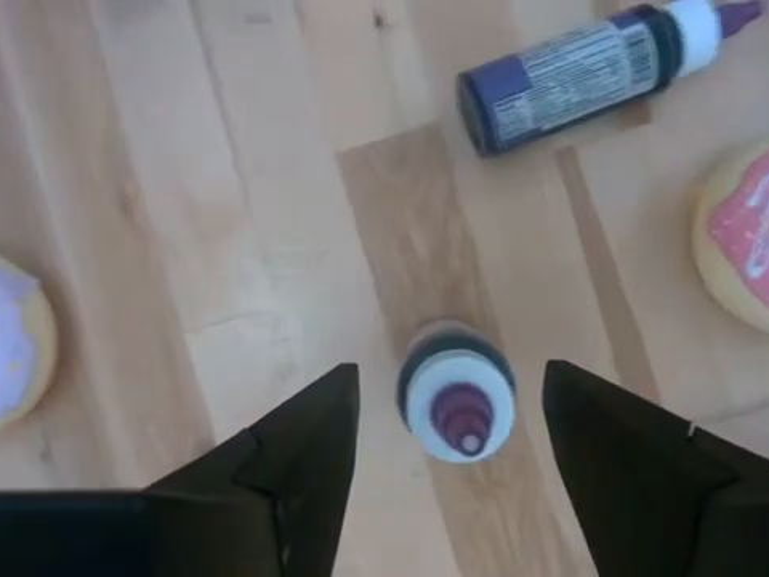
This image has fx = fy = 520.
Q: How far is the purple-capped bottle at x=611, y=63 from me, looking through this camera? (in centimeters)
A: 18.8
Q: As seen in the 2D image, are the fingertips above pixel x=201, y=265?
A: no
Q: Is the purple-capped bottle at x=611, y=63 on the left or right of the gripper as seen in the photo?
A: right
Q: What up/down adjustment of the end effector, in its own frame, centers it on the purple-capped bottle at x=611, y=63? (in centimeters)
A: up 7.0
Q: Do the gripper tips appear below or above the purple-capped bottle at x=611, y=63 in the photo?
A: below
